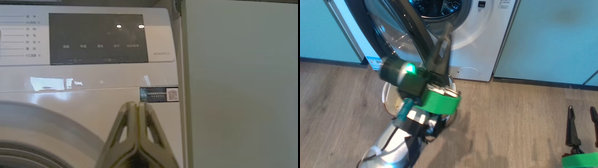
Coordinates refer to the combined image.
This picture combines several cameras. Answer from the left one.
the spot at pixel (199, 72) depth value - 42.9 cm
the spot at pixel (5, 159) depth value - 36.6 cm
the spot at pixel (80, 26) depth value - 38.6 cm
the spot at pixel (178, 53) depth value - 43.2 cm
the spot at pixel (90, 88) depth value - 38.2 cm
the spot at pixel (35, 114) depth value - 36.3 cm
